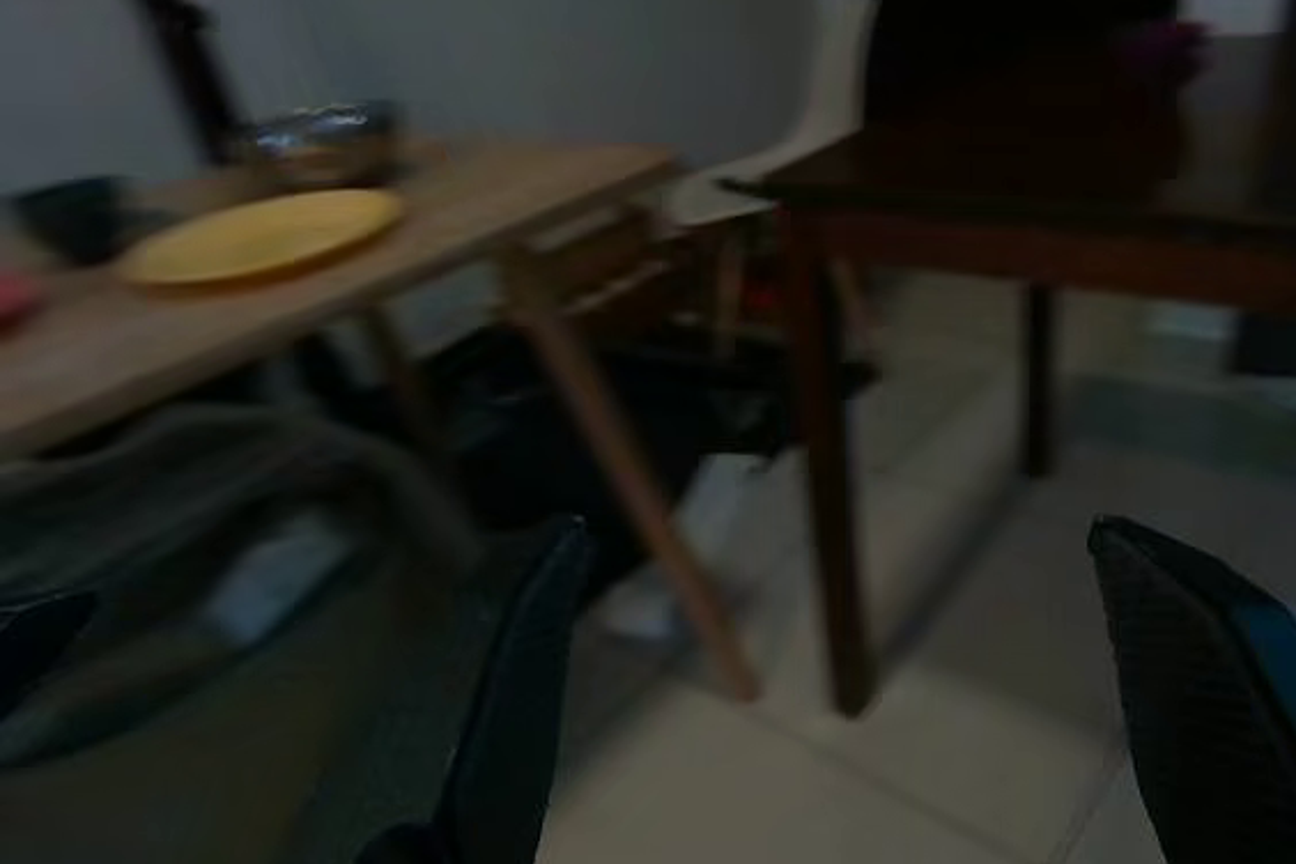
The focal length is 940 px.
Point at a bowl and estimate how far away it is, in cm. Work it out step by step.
Position in the image: (345, 143)
Endpoints: (243, 155), (396, 141)
Span in the image = sqrt((396 - 243)**2 + (155 - 141)**2) = 154 px
Real span ~ 13.3 cm
Depth = focal length * real span / span in the image = 940 * 13.3 / 154 = 81.2 cm
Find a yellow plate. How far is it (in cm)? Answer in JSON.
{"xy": [283, 235], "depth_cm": 76.0}
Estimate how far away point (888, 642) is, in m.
1.134
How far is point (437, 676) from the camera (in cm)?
7.7
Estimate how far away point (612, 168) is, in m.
0.827
